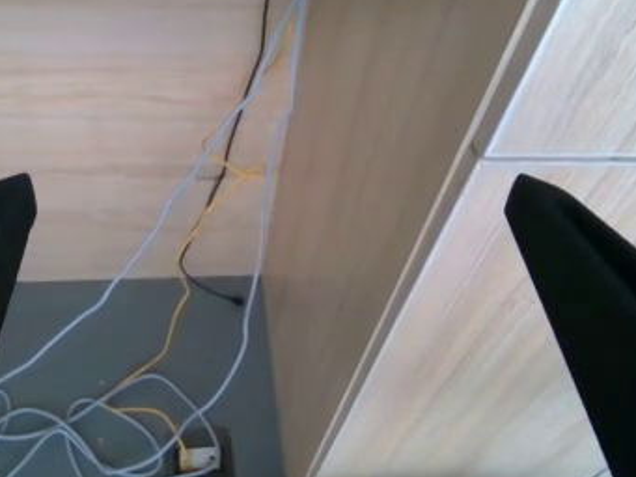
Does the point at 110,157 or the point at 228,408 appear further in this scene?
the point at 228,408

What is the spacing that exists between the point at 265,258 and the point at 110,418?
421 mm

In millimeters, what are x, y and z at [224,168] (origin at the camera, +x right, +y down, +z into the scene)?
(-165, -121, 1073)

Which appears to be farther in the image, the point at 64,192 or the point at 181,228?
the point at 181,228

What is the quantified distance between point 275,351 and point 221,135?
0.424 m

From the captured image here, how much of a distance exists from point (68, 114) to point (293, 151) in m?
0.365

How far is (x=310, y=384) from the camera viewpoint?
0.891 m

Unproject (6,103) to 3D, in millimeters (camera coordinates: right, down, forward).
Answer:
(-486, -211, 906)

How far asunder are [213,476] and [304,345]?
34.0cm

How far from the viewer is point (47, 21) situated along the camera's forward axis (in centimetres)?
81.6

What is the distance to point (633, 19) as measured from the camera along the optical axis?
325 mm

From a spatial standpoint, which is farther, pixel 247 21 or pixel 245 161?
pixel 245 161

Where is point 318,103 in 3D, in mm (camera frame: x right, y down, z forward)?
(-2, -174, 805)

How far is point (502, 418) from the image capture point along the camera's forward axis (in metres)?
0.745

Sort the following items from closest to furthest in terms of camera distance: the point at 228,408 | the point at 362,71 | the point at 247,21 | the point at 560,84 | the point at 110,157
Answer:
the point at 560,84, the point at 362,71, the point at 247,21, the point at 110,157, the point at 228,408

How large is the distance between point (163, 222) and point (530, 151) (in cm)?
88.5

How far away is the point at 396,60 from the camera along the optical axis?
0.555 metres

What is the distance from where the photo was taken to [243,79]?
0.942 m

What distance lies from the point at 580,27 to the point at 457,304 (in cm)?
26.2

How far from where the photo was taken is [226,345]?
1224mm

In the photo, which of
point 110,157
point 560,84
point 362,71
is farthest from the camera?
point 110,157

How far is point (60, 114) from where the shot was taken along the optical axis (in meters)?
0.938

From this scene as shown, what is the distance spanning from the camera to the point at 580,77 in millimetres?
350
